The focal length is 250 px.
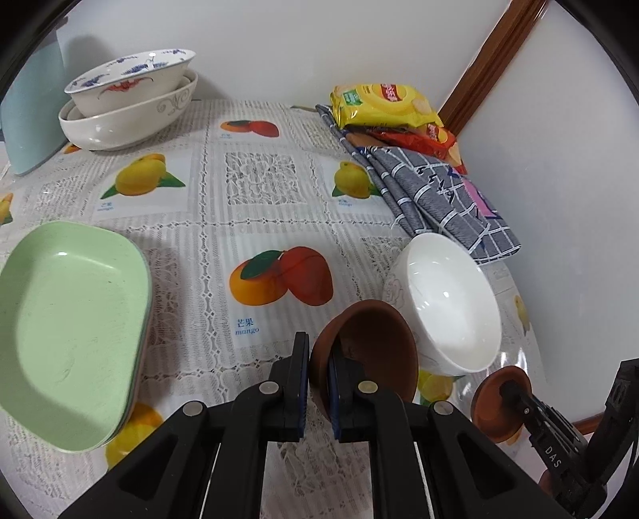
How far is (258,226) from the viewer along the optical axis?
209mm

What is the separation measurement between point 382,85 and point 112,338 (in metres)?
0.488

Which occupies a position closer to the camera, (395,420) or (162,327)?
(395,420)

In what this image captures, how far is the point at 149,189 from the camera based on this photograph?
0.608 ft

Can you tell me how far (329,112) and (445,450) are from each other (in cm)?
46.3

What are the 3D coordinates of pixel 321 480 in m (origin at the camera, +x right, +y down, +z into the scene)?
(0.002, 0.144, 0.113)

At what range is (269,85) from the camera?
36.0cm

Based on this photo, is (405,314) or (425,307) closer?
(405,314)

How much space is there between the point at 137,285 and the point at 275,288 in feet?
0.331

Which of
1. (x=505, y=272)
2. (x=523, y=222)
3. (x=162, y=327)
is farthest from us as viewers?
(x=523, y=222)

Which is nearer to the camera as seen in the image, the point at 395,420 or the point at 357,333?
the point at 395,420

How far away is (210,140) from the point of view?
25.3 centimetres

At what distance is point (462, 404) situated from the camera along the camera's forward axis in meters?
0.180

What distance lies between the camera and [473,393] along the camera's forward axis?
192 mm

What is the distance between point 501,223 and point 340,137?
1.041 ft

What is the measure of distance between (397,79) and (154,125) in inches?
18.92

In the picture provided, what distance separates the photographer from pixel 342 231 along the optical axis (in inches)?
9.56

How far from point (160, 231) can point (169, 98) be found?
0.496 feet

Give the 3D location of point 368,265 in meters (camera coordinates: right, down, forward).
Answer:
(0.046, 0.005, 0.230)

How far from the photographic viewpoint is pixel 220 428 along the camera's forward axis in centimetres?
5.9

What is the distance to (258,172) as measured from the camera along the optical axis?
0.813ft

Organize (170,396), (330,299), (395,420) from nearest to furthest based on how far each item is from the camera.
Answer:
(395,420), (170,396), (330,299)

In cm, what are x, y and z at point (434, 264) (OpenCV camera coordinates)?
(10.7, 0.3, 21.0)
